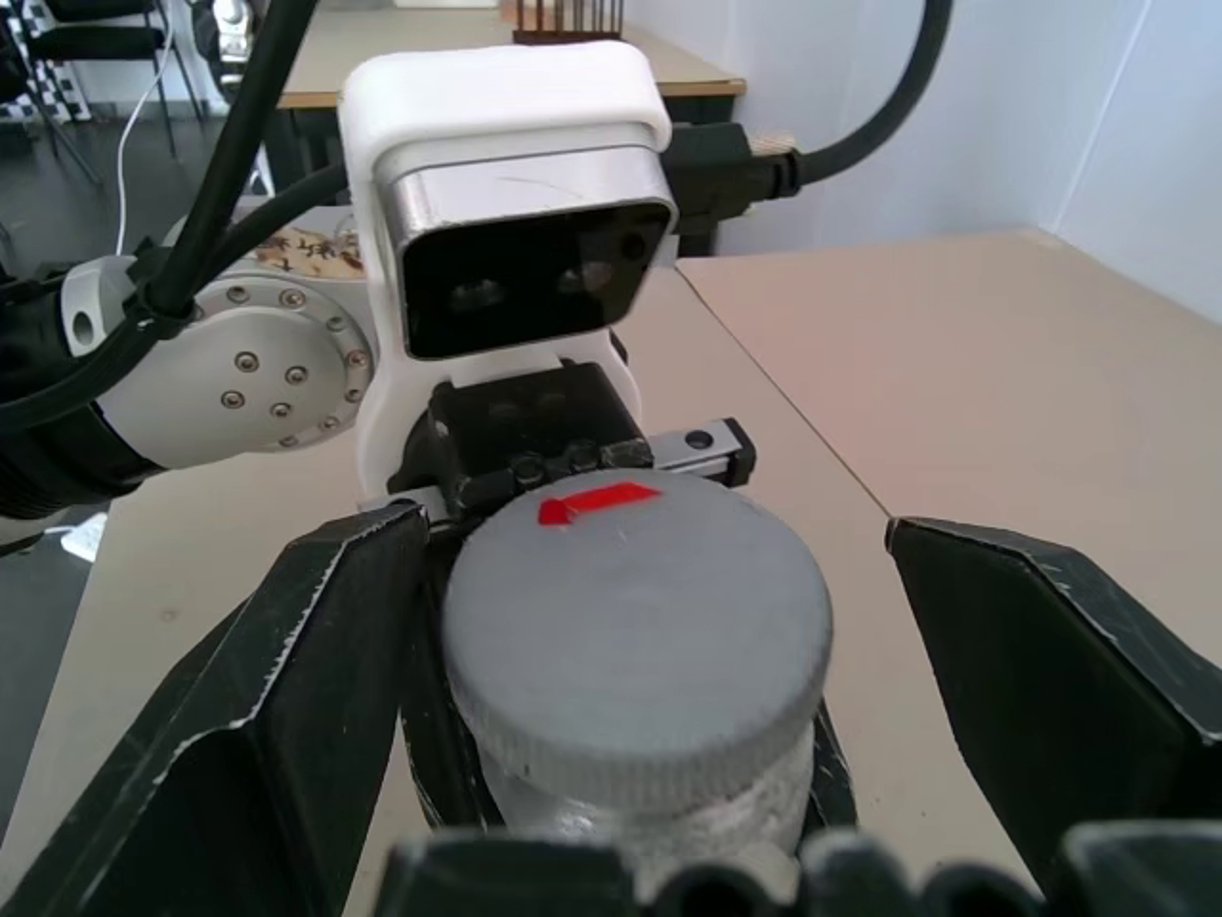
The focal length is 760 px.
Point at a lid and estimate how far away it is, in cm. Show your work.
Position in the image: (642, 623)
Opposite edges: (443, 627), (830, 651)
Size in the image = sqrt((830 - 443)^2 + (651 - 627)^2) = 388 px
Physical size: about 4.3 cm
Distance = focal length * physical size / size in the image = 760 * 4.3 / 388 = 8.4 cm
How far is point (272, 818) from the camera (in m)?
0.060
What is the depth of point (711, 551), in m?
0.094
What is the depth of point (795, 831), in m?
0.094
